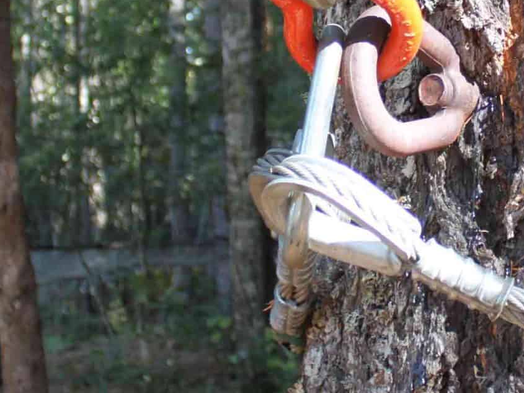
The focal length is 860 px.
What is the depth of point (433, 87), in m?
0.996
